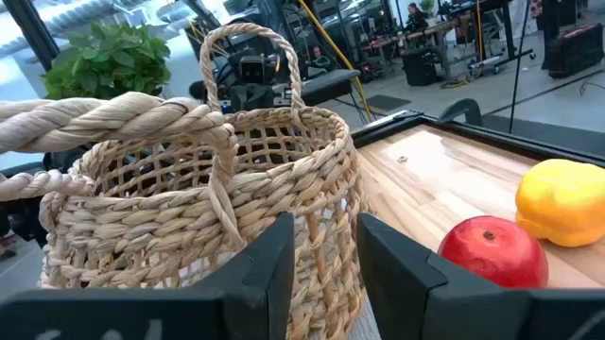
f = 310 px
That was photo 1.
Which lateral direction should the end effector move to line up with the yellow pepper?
Right
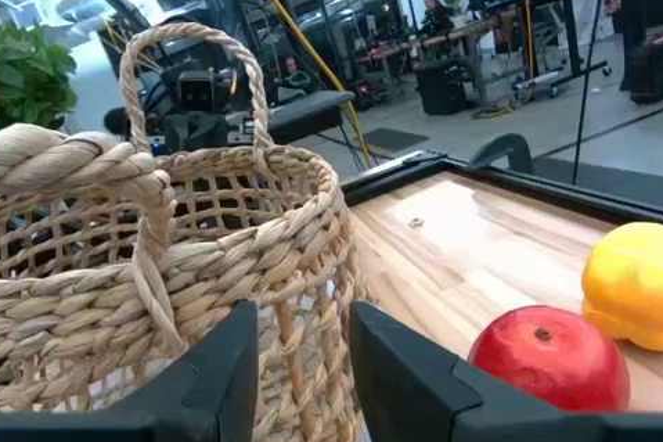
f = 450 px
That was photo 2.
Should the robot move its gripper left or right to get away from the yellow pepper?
Left
